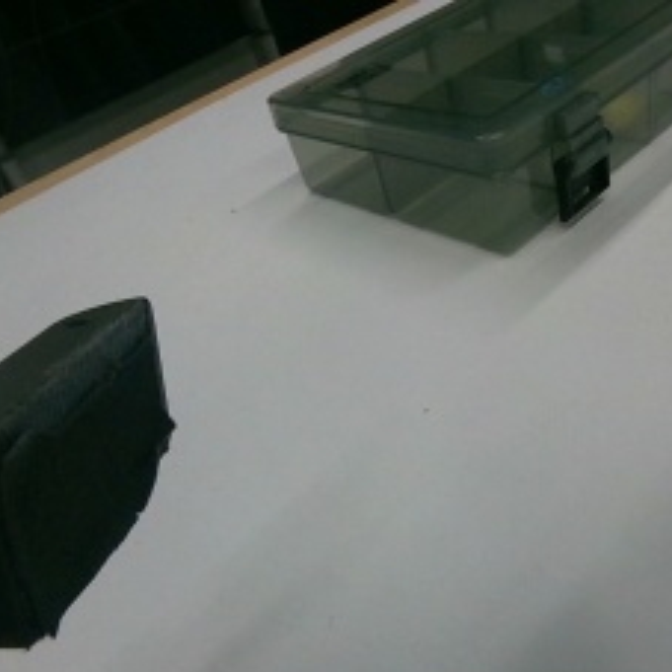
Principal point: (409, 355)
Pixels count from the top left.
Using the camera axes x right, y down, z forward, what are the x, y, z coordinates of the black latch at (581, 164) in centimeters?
[6.1, -6.7, 22.4]
